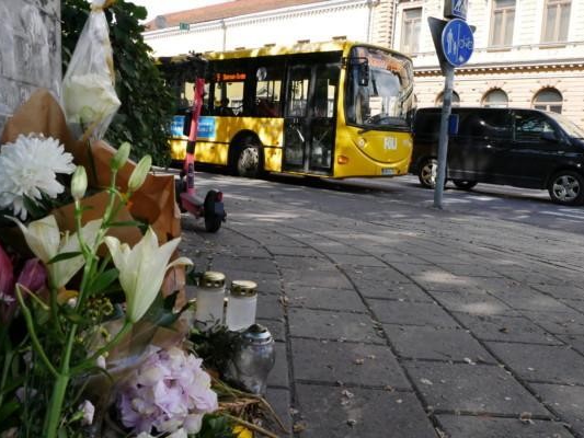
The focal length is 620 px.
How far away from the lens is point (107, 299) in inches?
50.1

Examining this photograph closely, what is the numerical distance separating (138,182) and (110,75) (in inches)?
30.2

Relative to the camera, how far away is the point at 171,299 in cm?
121

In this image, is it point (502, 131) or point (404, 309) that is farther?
point (502, 131)

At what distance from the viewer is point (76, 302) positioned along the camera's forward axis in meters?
1.03

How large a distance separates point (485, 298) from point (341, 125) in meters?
8.01

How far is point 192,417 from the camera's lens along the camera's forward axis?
1.22 metres

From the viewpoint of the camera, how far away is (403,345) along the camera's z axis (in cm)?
298

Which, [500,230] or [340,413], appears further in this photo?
[500,230]

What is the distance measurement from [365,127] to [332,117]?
671mm

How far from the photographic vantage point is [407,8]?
105 ft

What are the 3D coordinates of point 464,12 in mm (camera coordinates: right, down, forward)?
(2621, -3147, 9410)

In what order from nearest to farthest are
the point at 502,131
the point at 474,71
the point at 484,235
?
the point at 484,235 < the point at 502,131 < the point at 474,71

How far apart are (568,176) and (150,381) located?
1261 cm

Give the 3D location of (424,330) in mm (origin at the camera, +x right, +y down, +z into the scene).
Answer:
(698, 585, 3249)

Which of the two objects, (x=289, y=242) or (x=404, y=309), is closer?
(x=404, y=309)

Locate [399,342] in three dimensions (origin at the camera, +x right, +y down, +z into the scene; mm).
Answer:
(526, 604, 3024)

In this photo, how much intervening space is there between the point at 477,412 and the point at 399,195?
394 inches

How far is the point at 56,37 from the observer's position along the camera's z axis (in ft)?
5.65

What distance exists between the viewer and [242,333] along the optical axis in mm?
1912

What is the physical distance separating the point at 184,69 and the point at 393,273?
6984 mm

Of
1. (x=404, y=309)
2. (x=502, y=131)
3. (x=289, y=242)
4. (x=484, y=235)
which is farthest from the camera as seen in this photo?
(x=502, y=131)

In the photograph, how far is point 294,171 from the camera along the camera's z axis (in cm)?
1256
